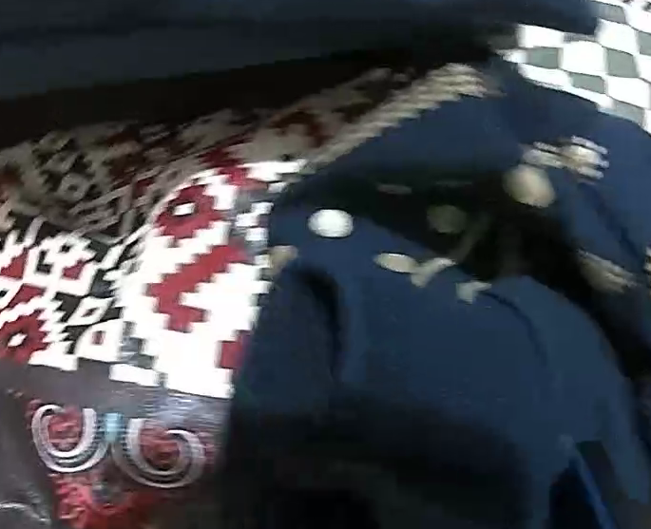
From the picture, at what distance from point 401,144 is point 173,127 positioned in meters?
0.10

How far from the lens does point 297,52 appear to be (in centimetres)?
12.3

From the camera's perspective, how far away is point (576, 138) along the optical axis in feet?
0.35

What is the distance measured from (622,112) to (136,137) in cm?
16.3

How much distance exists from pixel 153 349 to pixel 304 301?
0.04m

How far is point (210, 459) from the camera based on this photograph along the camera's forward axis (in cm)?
11.7

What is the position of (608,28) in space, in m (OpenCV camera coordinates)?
(0.104, -0.094, 0.192)

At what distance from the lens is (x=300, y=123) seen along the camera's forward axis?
162 mm

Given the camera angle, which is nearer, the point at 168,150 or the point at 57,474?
the point at 57,474

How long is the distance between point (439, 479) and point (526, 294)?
40 millimetres

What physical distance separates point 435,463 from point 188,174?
10.2cm

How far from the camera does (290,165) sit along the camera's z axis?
0.498 ft

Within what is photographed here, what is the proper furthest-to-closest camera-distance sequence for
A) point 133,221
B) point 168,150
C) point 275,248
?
point 168,150 → point 133,221 → point 275,248

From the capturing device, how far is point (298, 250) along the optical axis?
0.378 ft

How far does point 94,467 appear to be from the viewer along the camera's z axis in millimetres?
116

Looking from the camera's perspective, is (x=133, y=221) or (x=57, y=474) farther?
(x=133, y=221)

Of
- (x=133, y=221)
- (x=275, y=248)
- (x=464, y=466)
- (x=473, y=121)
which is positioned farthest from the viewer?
(x=133, y=221)

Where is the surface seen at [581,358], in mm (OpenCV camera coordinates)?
(48, 18, 102)

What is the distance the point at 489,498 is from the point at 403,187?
0.06 m

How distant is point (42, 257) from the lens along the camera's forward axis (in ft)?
0.49

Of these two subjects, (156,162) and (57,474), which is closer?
(57,474)

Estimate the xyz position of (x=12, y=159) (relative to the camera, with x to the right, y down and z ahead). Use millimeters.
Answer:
(-109, -37, 178)

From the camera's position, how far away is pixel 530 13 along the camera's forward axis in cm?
10.9
